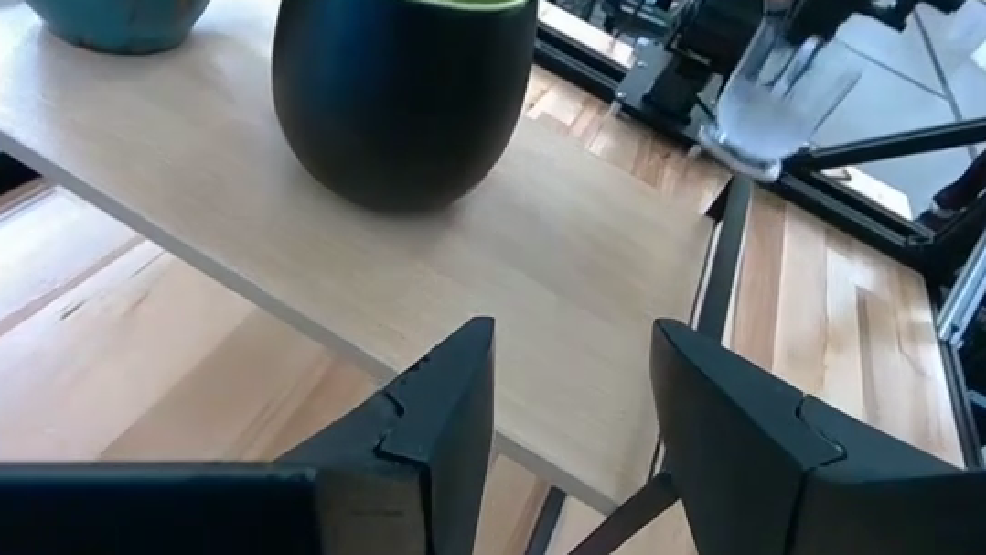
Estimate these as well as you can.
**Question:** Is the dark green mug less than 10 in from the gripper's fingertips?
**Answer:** Yes

